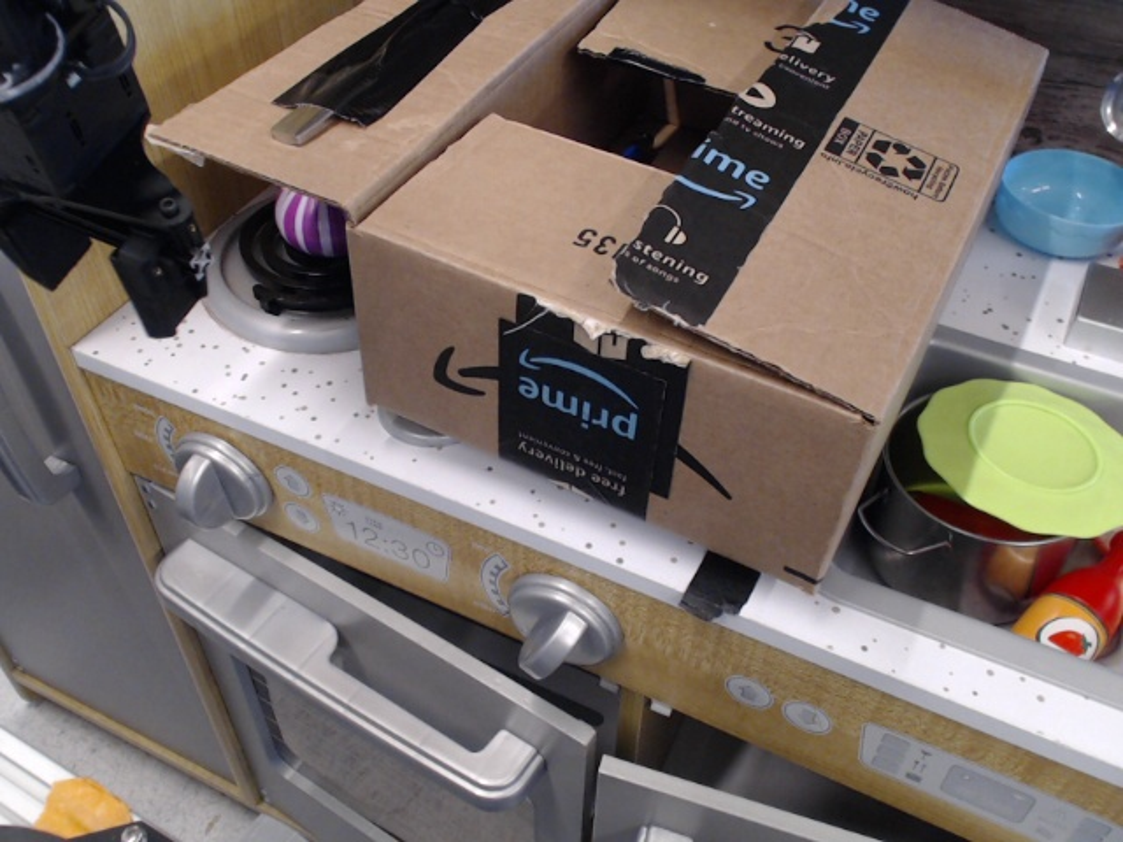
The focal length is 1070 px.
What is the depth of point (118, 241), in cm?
35.7
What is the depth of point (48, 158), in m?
0.322
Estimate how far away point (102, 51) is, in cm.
32.7
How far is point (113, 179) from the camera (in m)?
0.340
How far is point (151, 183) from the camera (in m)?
0.339
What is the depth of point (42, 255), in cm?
39.0
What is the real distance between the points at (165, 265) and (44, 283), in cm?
7.3
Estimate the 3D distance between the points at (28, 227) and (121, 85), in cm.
7.3
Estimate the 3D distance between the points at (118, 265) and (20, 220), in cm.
5.4
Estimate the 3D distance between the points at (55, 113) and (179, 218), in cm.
4.5
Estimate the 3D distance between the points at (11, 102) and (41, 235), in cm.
9.5
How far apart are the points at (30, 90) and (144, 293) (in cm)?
7.7
